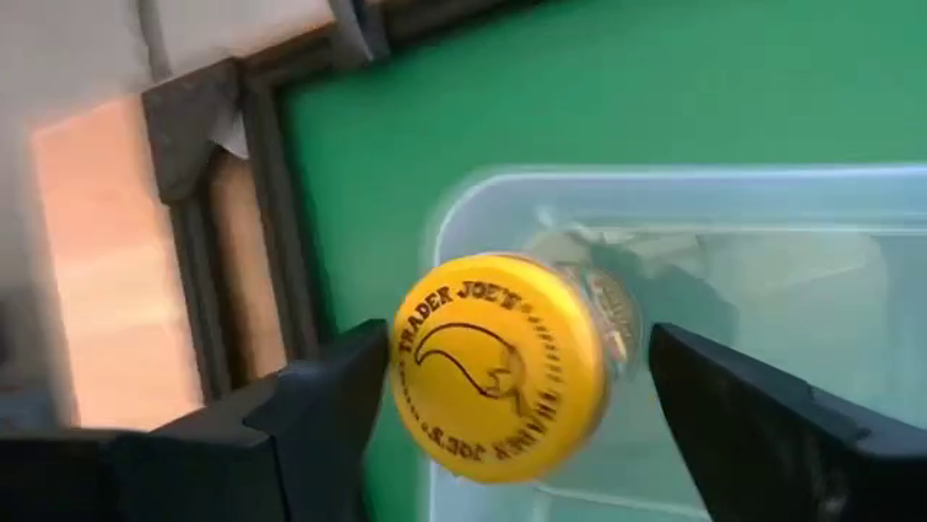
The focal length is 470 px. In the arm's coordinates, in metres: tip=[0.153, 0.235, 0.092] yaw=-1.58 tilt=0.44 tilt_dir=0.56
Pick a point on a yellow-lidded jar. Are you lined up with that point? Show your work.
Yellow-lidded jar: at (498, 367)
Going straight down, the gripper lands at: (511, 347)
Offset right in the image ≈ 0.000 m
Offset up in the image ≈ -0.002 m
Image right, in the arm's axes = (cos(yaw), sin(yaw)) = (cos(-1.58), sin(-1.58)) = (-0.009, -1.000)
Image up, in the arm's axes = (-sin(yaw), cos(yaw)) = (1.000, -0.009)
Move = offset right * image right + offset up * image up = 0.000 * (-0.009, -1.000) + (-0.002) * (1.000, -0.009) = (-0.002, 0.000) m
New position = tip + move = (0.153, 0.235) + (-0.002, 0.000) = (0.151, 0.235) m
Length of the move = sqrt((-0.002)^2 + 0.000^2) = 0.002 m
Lined up (within 0.02 m)? 0.002 < 0.02, so yes
